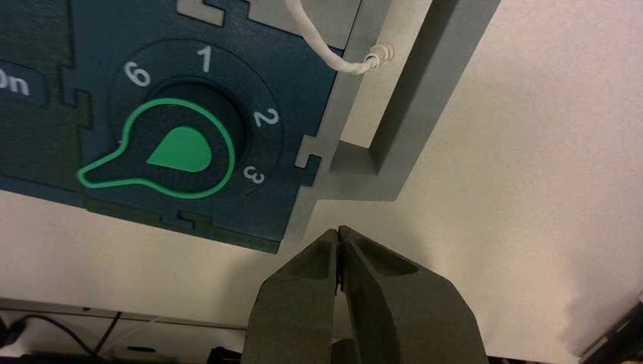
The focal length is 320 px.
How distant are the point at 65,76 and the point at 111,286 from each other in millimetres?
261

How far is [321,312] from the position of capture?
7.1 cm

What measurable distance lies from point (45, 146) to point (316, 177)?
12.1 centimetres

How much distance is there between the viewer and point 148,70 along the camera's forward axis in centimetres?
12.5

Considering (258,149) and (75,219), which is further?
(75,219)

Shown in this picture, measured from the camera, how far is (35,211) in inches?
10.57

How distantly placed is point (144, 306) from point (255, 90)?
0.303 metres

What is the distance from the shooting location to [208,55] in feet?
0.403

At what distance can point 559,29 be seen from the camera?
0.197 m

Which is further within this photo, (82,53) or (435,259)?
(435,259)

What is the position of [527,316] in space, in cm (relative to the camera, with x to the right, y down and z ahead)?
(21.9, 14.4, 33.8)

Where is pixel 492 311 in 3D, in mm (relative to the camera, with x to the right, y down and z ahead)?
(180, 137, 334)

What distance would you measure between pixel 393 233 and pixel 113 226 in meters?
0.243

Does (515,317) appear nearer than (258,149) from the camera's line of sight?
No

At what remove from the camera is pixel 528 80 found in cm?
21.3

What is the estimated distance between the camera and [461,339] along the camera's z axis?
0.070 metres

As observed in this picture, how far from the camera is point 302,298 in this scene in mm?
76

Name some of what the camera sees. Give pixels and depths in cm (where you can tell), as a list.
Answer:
- green knob (177,147): 12.7 cm
- grey handle (403,114)
- white wire (326,53)
